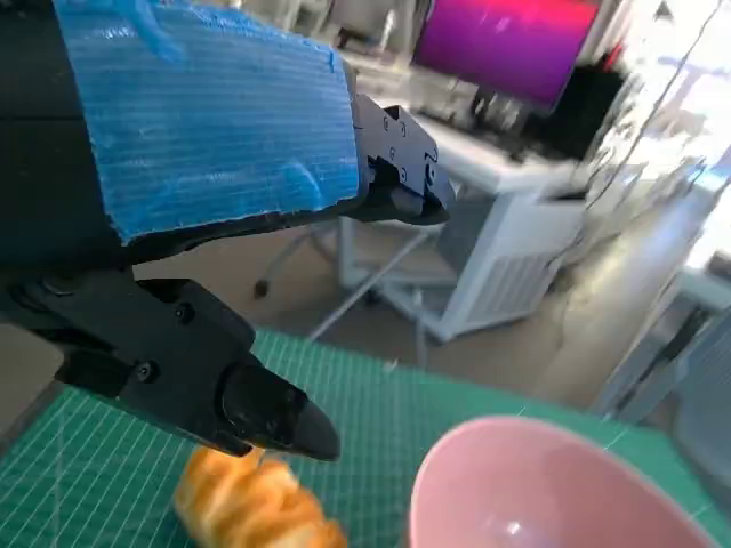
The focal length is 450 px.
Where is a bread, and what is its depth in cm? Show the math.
Location: (257, 508)
Edges: (174, 497), (314, 497)
Size in pixels = 314 − 174 = 140 px
Real size ≈ 8.3 cm
Depth = focal length × real size ÷ size in pixels = 450 × 8.3 ÷ 140 = 26.7 cm
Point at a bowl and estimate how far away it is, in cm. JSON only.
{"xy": [548, 490], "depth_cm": 30.6}
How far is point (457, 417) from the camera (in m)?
0.430
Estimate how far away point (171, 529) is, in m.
0.269
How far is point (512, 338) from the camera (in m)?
1.750
